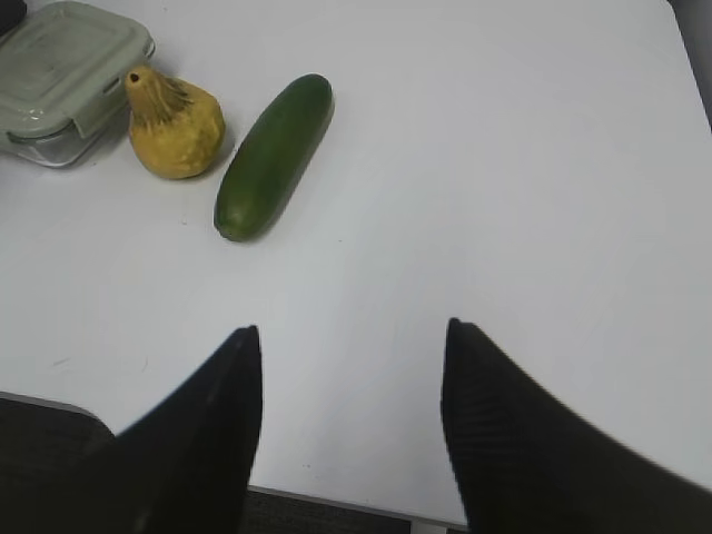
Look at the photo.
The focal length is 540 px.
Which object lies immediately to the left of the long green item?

A yellow, gourd-shaped object with a bumpy surface lies immediately to its left.

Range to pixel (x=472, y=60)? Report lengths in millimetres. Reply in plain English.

Maybe 550 mm.

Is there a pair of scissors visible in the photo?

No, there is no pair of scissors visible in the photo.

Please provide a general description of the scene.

The photo shows a largely empty white tabletop viewed from above, with a lidded container, a yellow gourd-shaped object and a dark green cucumber grouped towards the upper left. Two dark gripper fingers extend into view from the bottom edge.

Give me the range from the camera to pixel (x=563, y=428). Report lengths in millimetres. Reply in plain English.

78 mm, roughly.

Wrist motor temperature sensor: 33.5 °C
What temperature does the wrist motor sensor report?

The wrist motor sensor reports a temperature of 33.5 °C.

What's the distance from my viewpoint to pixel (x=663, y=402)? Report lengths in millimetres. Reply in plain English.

Approximately 363 mm.

